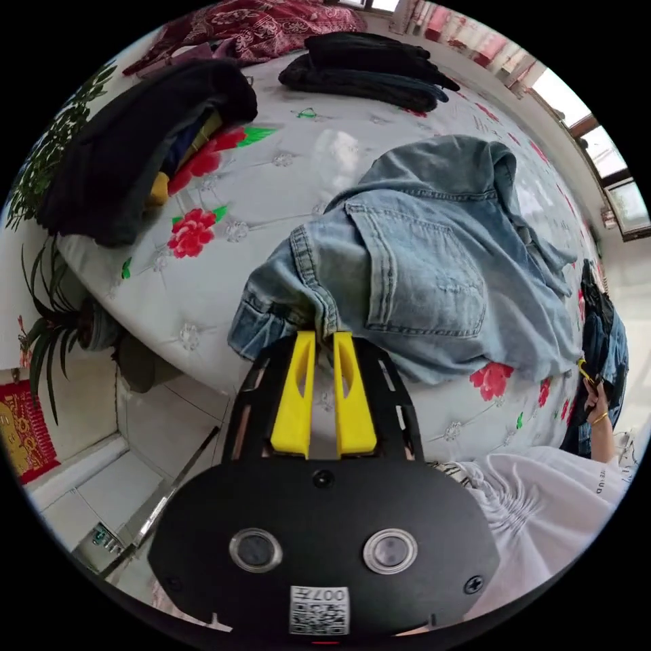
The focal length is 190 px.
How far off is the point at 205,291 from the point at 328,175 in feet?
0.94

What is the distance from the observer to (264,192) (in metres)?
0.26

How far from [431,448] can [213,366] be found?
40.5 cm

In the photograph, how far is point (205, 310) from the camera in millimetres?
250

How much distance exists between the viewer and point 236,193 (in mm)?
257

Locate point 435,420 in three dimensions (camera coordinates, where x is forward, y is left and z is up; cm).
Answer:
(28.3, -18.9, -15.7)

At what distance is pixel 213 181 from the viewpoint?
0.826ft

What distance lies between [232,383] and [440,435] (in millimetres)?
370

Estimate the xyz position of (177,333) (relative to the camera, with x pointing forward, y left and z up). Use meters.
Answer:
(0.245, 0.239, -0.004)

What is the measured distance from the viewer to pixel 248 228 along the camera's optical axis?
0.26 metres

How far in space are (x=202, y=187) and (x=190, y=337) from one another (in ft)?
0.93

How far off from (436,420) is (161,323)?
502 millimetres

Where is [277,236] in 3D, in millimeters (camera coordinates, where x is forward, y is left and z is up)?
(263, 78, 145)

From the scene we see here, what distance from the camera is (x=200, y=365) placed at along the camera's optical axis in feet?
0.82

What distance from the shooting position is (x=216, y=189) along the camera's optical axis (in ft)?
0.83

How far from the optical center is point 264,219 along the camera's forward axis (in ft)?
0.86

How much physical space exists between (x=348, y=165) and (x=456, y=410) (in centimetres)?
50.3

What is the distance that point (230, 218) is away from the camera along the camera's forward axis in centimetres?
25.7
